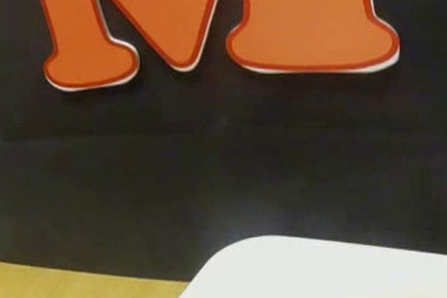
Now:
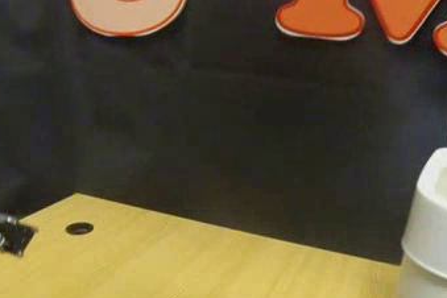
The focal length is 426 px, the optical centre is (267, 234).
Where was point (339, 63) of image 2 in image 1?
[138, 109]
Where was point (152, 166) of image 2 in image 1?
[23, 231]
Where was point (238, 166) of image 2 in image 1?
[92, 224]
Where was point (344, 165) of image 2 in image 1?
[189, 212]
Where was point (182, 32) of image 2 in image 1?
out of view
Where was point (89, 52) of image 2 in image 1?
out of view
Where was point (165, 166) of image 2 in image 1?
[33, 230]
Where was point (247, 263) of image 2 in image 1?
out of view
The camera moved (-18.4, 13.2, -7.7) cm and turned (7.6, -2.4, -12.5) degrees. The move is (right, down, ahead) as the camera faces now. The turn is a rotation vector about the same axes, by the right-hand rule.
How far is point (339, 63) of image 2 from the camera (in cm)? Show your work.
Same point in image 1: (138, 109)
Lens distortion: too large to triangulate
Estimated depth: about 50.1 cm
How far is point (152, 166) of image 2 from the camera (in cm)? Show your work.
Same point in image 1: (23, 231)
Lens distortion: too large to triangulate
Estimated depth: about 74.3 cm
